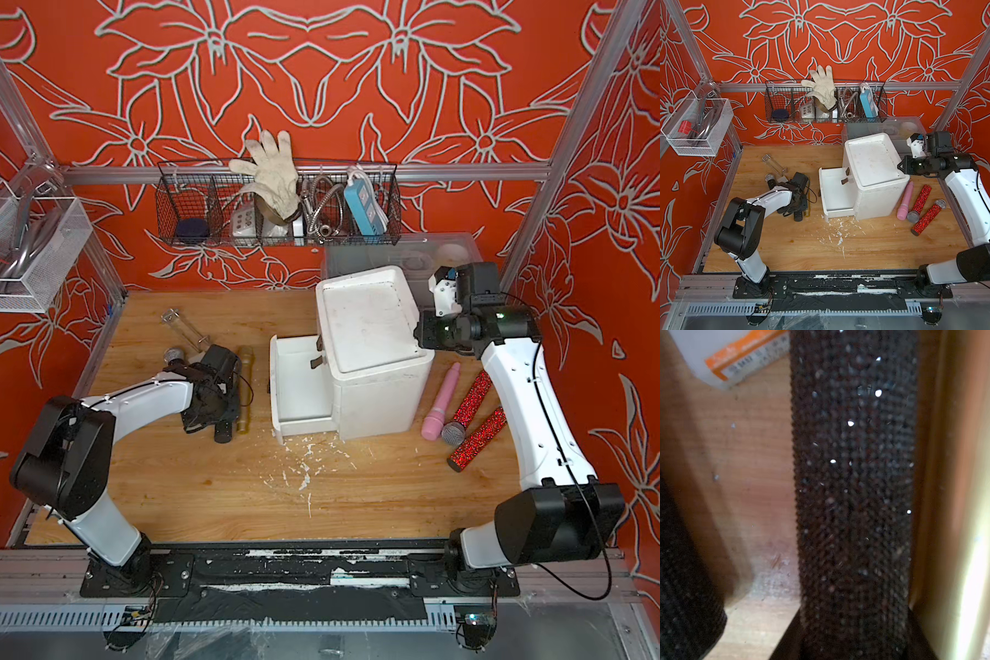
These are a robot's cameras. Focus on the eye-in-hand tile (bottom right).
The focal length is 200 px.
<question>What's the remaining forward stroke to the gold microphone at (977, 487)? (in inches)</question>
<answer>approx. 0.3 inches</answer>
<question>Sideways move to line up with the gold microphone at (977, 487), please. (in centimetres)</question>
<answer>right: 4.7 centimetres</answer>
